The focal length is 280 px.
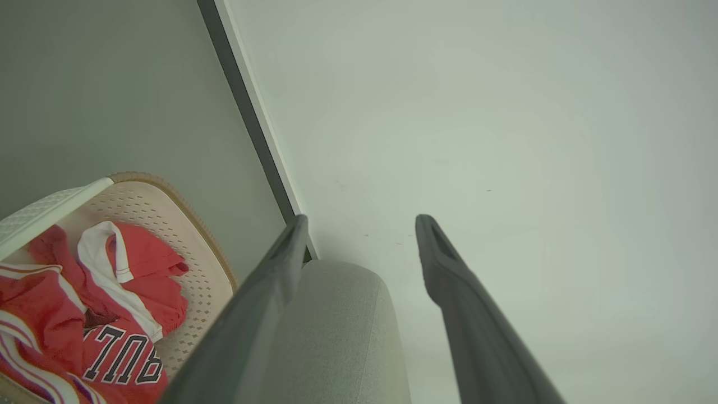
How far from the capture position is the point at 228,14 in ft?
1.767

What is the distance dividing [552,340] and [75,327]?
1.291 m

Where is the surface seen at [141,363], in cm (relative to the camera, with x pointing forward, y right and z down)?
(33.5, -28.7, 19.7)

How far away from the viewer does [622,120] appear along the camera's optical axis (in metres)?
0.531

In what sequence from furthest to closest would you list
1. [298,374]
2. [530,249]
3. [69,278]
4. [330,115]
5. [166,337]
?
[530,249] → [330,115] → [298,374] → [166,337] → [69,278]

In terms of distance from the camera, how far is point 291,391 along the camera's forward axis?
1.654ft

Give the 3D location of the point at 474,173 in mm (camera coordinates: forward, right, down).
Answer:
(666, 280, -97)

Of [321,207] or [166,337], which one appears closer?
[166,337]

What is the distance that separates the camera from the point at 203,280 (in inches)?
17.70

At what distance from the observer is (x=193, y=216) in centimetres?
37.8

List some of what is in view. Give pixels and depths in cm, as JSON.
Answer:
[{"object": "wall", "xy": [505, 139], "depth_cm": 60.7}]

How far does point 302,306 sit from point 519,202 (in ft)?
1.991

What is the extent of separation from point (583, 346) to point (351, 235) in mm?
958

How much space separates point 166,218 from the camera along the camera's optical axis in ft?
1.232

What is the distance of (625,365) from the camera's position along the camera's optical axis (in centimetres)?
99.5

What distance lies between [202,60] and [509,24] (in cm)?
62.3

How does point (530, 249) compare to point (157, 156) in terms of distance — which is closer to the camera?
point (157, 156)

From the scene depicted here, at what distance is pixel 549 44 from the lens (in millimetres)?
491
